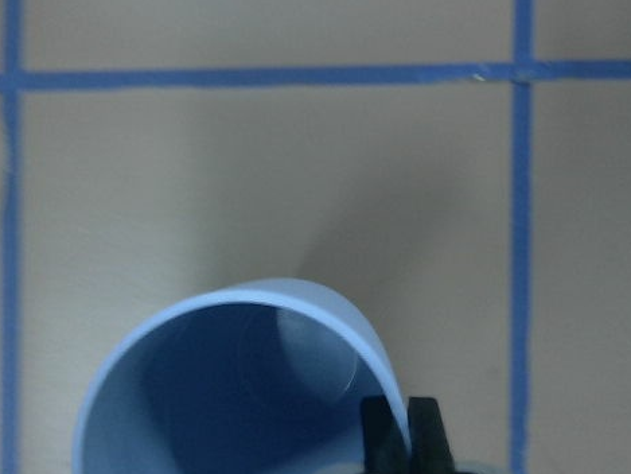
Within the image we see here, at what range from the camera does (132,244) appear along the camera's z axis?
28.3cm

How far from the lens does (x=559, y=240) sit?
277 millimetres

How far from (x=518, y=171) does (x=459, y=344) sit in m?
0.083

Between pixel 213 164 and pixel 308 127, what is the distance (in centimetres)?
4.6

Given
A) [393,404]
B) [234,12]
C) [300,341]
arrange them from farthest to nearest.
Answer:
1. [234,12]
2. [300,341]
3. [393,404]

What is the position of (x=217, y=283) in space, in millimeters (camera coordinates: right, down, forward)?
(-44, 21, 283)

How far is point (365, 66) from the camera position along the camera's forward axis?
27.5cm

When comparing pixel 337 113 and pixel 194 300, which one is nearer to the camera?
pixel 194 300

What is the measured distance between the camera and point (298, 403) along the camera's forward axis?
10.08 inches

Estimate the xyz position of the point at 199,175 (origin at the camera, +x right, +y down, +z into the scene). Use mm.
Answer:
(-51, -27, 280)

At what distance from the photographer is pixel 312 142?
10.94 inches

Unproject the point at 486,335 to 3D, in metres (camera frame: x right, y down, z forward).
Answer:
(0.078, 0.045, 0.281)

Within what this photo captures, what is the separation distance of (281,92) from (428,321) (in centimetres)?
12.2

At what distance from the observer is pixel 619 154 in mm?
274

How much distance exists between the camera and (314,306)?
14.4cm

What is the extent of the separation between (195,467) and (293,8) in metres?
0.191

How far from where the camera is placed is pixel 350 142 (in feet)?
0.910

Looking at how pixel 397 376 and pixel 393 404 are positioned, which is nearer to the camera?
pixel 393 404

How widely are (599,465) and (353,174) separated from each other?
17.4 cm

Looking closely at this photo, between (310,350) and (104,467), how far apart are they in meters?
0.110

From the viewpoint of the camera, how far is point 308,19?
0.275 m

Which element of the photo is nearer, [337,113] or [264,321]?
[264,321]

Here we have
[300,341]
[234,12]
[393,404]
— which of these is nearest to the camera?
[393,404]
